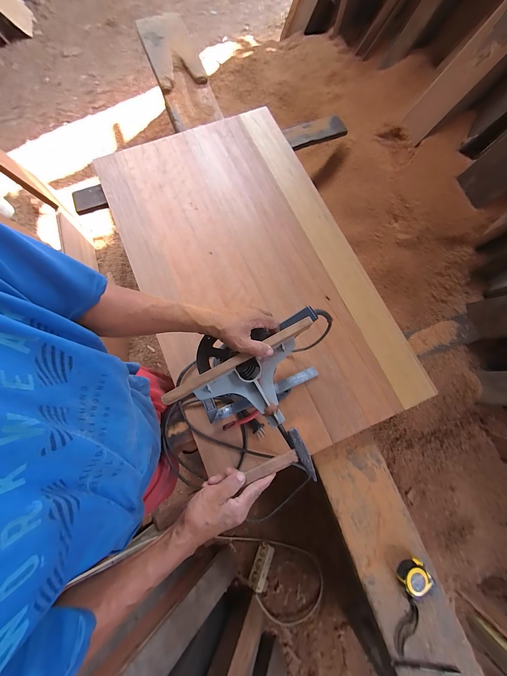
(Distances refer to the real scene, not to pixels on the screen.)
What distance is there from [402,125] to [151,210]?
90.1 centimetres

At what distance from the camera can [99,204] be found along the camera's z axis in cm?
84.2

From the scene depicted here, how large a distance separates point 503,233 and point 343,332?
1.891ft

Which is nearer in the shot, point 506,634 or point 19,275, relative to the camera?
point 19,275

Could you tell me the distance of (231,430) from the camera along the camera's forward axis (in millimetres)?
663

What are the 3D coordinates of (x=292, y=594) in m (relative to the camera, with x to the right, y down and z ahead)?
(0.164, 1.073, 1.108)

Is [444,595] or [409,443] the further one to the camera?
[409,443]

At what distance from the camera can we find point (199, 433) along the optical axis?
0.668 metres

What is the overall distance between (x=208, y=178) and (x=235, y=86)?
2.240 ft

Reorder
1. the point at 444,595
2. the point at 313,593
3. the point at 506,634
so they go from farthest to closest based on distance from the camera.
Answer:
the point at 313,593 → the point at 506,634 → the point at 444,595

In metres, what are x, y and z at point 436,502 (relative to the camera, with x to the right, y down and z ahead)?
(0.622, 0.559, 0.899)

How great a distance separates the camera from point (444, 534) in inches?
36.48

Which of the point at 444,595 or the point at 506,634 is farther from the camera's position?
the point at 506,634

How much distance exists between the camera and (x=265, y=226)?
0.826 metres

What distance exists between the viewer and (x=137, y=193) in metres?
0.835

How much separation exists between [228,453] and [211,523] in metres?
0.272

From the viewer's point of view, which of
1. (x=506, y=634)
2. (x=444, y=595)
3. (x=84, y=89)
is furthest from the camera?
(x=84, y=89)

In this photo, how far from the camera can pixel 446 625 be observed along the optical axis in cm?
58.2

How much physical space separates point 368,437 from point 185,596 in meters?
0.848

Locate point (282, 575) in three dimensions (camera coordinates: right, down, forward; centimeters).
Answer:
(12.4, 101.3, 113.2)

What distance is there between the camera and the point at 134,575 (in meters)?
0.351

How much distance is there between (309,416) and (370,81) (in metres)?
1.299

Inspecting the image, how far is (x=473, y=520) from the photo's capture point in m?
0.905
